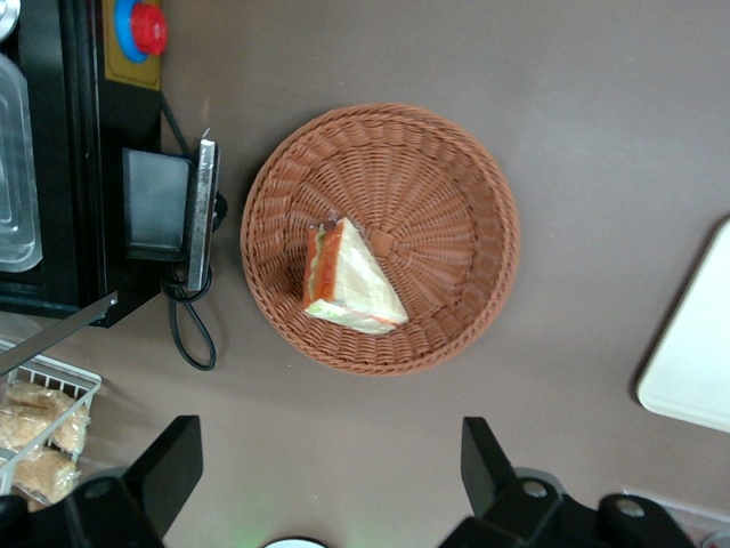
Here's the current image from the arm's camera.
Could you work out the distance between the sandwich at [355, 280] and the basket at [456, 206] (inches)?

5.8in

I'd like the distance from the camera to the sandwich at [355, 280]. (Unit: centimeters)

43.8cm

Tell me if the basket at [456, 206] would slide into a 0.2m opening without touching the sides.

No

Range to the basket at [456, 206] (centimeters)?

48.8cm

